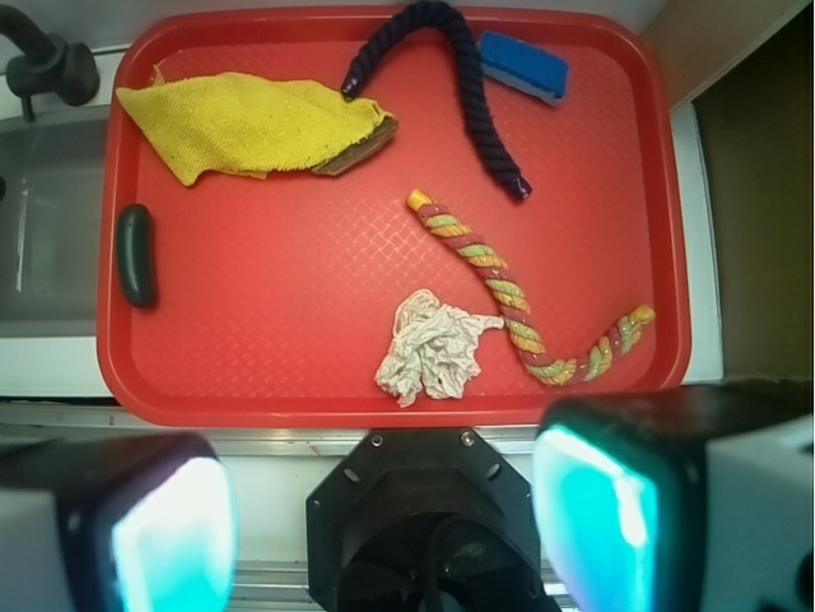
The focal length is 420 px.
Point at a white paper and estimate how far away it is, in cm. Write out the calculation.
Pixel: (432, 346)
Edge pixels: (419, 396), (453, 308)
Span in the image = sqrt((453 - 419)^2 + (396 - 308)^2) = 94 px
Actual span ≈ 6.1 cm
Distance = focal length * actual span / span in the image = 420 * 6.1 / 94 = 27.3 cm
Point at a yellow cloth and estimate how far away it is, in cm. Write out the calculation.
Pixel: (243, 125)
Edge pixels: (134, 123), (361, 141)
Span in the image = sqrt((361 - 134)^2 + (141 - 123)^2) = 228 px
Actual span ≈ 15.2 cm
Distance = focal length * actual span / span in the image = 420 * 15.2 / 228 = 28.0 cm
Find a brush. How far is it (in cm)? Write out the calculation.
Pixel: (358, 147)
Edge pixels: (323, 175), (397, 123)
Span in the image = sqrt((397 - 323)^2 + (175 - 123)^2) = 90 px
Actual span ≈ 6.1 cm
Distance = focal length * actual span / span in the image = 420 * 6.1 / 90 = 28.5 cm
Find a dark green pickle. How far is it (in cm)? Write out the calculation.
Pixel: (135, 254)
Edge pixels: (132, 205), (138, 306)
Span in the image = sqrt((138 - 132)^2 + (306 - 205)^2) = 101 px
Actual span ≈ 6.7 cm
Distance = focal length * actual span / span in the image = 420 * 6.7 / 101 = 27.9 cm
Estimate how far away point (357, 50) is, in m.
0.304
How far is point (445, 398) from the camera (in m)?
0.271
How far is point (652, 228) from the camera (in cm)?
29.5
